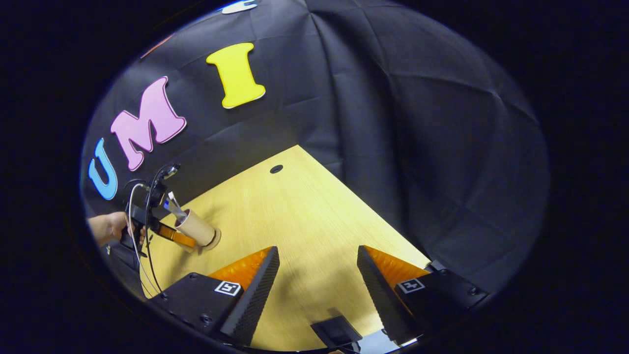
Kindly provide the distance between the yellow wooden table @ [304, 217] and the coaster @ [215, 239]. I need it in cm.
It comes to 26.9cm.
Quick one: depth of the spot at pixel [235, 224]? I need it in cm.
Maybe 38.5cm.
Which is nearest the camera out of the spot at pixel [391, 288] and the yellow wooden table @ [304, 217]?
The spot at pixel [391, 288] is closest.
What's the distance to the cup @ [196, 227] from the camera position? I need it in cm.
Looks like 30.0cm.
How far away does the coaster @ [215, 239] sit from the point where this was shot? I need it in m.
I'd say 0.347m.
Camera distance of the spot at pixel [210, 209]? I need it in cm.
The spot at pixel [210, 209] sits about 48.9cm away.
